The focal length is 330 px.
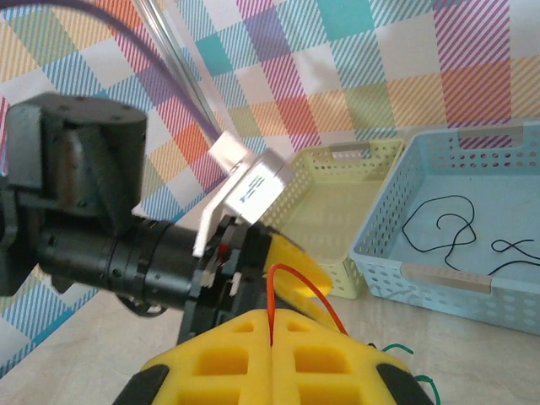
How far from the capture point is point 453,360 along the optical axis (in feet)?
1.078

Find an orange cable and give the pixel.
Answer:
(315, 288)

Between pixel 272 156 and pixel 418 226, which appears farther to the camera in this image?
pixel 418 226

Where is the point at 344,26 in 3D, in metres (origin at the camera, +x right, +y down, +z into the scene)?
(0.132, -0.297, 0.552)

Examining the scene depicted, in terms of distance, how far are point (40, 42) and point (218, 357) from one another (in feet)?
2.637

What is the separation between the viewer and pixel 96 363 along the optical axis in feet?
1.740

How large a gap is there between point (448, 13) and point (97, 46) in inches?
26.91

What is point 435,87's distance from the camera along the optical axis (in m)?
0.524

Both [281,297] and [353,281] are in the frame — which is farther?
[353,281]

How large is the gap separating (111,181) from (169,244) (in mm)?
53

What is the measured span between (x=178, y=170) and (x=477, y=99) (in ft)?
2.255

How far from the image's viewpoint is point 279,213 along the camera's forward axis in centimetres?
61.6

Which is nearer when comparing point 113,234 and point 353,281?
point 113,234

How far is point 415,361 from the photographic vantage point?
1.122 ft

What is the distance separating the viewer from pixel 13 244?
0.189 meters

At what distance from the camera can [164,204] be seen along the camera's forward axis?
874 millimetres

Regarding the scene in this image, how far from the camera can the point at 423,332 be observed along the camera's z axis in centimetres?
36.3

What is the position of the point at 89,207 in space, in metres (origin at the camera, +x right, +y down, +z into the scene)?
(-0.102, 0.002, 0.189)
